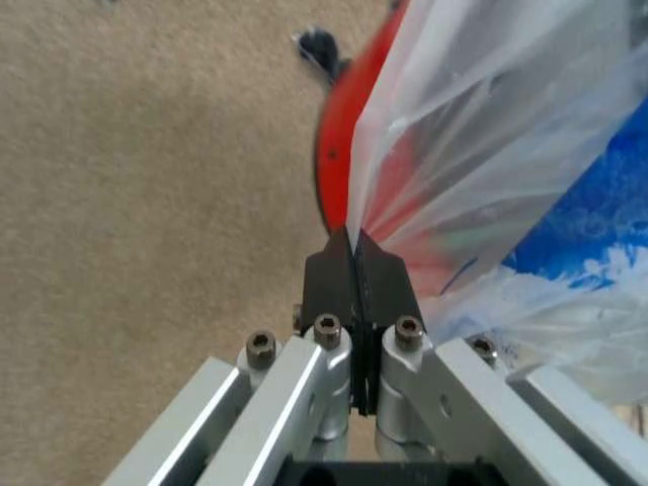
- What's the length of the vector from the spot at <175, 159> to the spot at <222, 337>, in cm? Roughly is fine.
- 17 cm
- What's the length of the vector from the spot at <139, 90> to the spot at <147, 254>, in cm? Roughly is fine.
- 15 cm
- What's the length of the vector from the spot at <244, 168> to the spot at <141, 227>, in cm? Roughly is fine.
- 13 cm
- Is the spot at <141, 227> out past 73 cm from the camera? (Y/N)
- N
